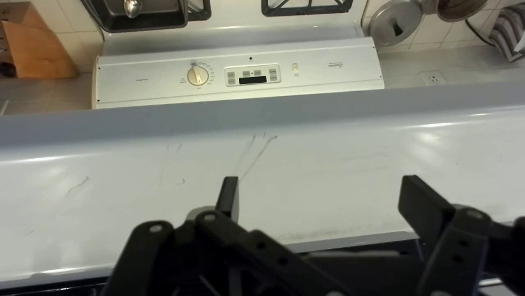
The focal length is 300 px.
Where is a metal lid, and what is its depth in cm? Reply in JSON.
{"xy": [393, 24], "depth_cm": 92.2}
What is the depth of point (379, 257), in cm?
9.6
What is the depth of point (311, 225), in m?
0.321
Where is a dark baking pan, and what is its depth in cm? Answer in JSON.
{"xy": [143, 20], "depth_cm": 78.6}
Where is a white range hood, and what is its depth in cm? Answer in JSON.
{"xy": [328, 160], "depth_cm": 26.3}
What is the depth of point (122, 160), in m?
0.235
